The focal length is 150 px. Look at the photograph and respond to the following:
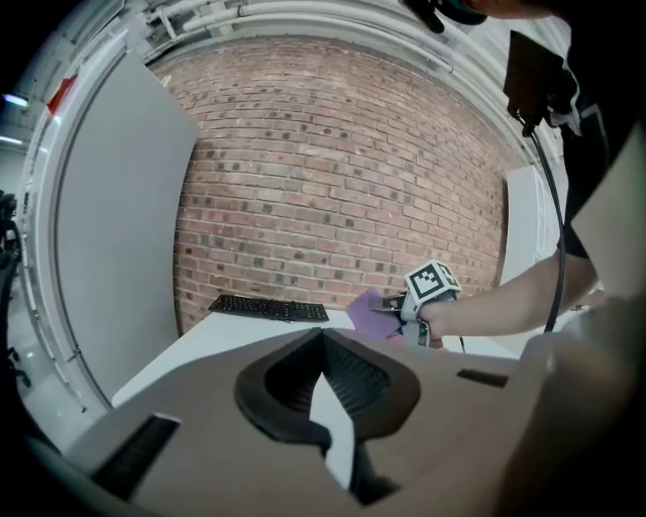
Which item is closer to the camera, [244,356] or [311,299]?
[244,356]

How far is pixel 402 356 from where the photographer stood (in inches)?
2.49

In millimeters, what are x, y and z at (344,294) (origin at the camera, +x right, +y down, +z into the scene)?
(108, 177, 693)

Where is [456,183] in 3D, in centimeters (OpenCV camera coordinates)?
(82.0, -44.5, 69.2)

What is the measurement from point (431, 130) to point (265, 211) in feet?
3.462

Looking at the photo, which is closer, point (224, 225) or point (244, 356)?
point (244, 356)

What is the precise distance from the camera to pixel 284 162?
0.594 m

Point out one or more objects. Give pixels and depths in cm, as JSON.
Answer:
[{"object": "cloth", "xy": [364, 303], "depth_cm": 37.2}]

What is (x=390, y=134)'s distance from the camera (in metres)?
0.620

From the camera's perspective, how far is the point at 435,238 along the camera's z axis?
28.14 inches

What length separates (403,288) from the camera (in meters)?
0.726

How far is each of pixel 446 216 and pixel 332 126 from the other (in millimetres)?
770

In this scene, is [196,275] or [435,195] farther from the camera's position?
[435,195]

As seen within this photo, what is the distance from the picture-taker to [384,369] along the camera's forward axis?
0.182 feet

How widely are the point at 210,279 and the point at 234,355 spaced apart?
2.393 feet

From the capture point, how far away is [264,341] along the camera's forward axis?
3.37 inches

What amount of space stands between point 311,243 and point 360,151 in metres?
0.491

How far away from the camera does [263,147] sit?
575 millimetres
